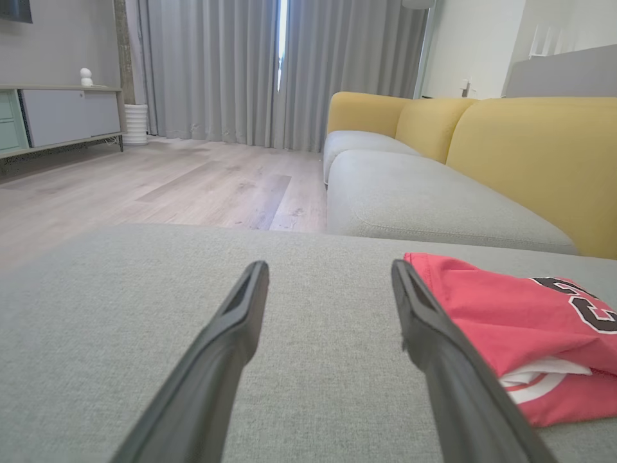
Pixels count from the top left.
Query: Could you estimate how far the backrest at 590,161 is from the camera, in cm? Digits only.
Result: 71.7
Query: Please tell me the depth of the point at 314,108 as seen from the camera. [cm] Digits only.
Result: 350.7
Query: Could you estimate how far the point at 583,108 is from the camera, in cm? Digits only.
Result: 79.6
